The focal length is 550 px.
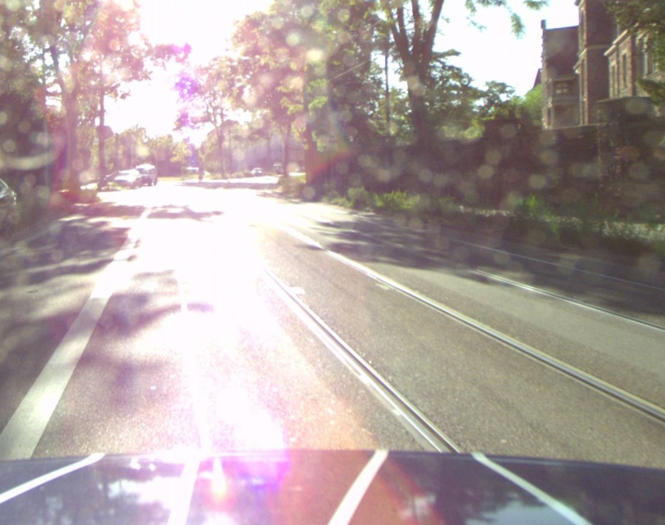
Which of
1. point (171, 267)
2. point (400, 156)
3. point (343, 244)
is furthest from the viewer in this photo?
point (400, 156)

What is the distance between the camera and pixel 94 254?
10419mm

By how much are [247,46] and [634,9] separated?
1709cm

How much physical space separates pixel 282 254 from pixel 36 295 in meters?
4.79

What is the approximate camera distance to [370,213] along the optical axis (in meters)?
19.6

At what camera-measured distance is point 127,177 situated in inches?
1583

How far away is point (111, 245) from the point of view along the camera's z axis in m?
11.6

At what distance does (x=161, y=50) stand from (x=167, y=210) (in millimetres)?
18890

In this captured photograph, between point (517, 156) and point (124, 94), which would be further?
point (124, 94)

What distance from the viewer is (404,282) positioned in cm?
862

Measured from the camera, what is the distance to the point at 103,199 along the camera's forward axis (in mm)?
27605

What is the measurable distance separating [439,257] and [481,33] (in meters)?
11.8

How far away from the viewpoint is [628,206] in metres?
14.5

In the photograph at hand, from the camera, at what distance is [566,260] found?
1074 cm

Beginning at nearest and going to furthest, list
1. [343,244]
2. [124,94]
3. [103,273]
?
[103,273] < [343,244] < [124,94]

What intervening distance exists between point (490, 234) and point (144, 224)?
9047mm

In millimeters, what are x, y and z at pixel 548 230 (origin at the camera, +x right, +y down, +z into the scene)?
(3987, -736, 12310)

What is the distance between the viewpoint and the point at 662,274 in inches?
360

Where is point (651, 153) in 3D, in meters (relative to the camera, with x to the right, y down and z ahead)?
(6.55, -2.49, 13.77)

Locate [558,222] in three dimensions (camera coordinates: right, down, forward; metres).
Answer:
(3.70, -0.79, 10.90)

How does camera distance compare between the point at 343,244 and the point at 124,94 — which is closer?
the point at 343,244

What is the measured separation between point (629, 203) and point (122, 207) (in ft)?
56.6

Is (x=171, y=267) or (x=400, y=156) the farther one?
(x=400, y=156)
